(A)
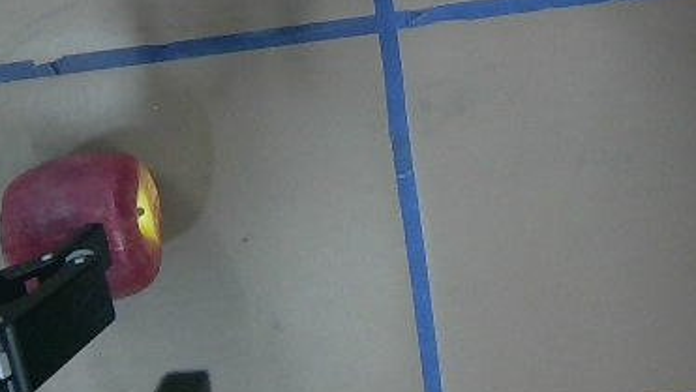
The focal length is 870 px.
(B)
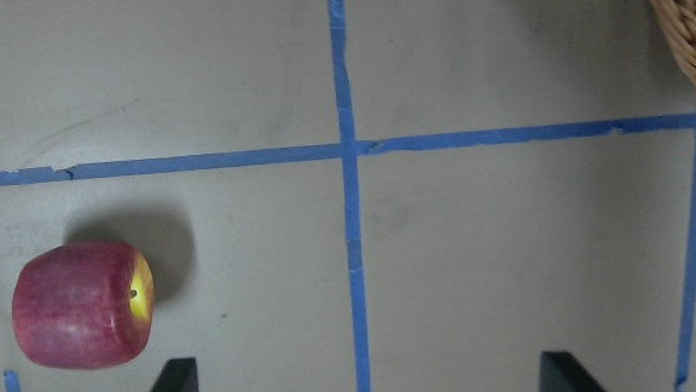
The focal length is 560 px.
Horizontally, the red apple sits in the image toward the left.
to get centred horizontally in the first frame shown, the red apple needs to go right.
